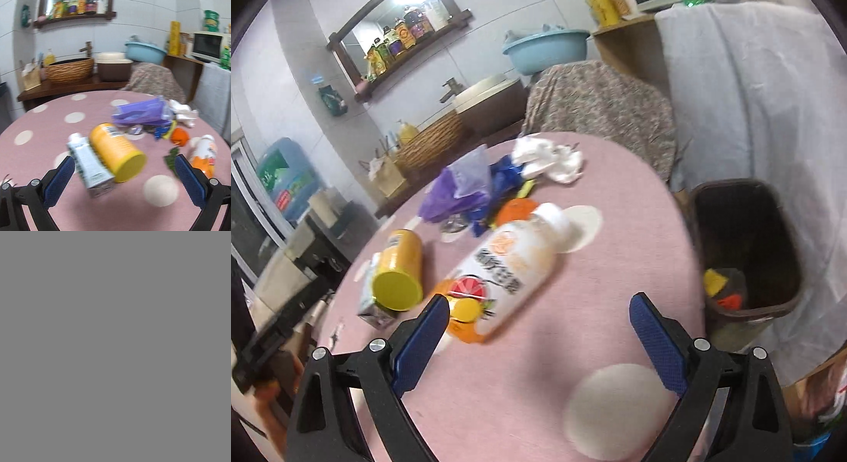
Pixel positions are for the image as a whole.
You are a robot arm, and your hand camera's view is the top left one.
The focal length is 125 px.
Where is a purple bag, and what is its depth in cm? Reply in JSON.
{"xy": [140, 112], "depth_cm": 28.2}
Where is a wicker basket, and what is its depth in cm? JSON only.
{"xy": [69, 69], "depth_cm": 66.6}
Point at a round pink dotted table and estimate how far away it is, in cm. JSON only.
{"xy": [47, 147], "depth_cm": 27.3}
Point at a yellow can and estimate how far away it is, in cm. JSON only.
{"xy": [117, 152], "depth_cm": 19.5}
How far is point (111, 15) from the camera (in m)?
0.803
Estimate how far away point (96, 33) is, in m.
0.906
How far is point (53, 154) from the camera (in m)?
0.258
